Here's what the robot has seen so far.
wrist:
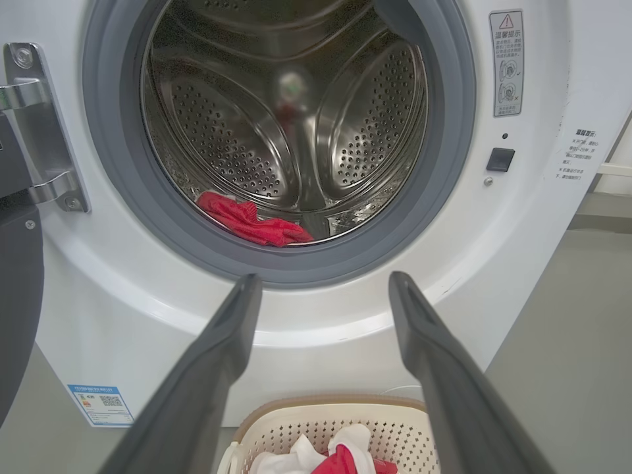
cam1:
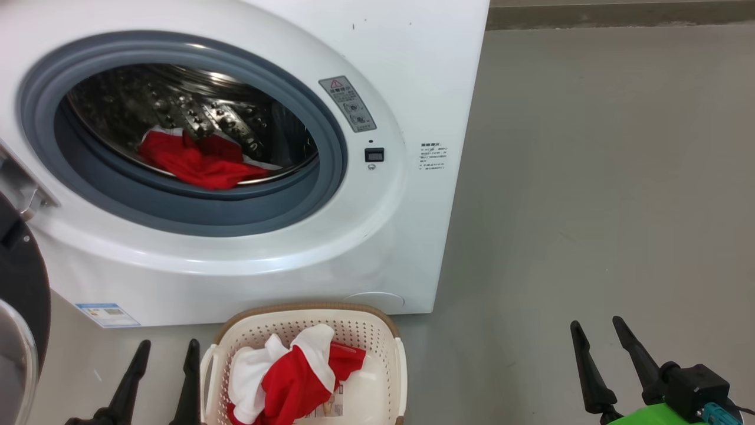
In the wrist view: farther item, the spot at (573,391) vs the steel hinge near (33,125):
spot at (573,391)
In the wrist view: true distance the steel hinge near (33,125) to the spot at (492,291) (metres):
0.484
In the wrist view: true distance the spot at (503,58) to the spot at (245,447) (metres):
0.508
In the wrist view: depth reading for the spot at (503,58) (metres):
0.270
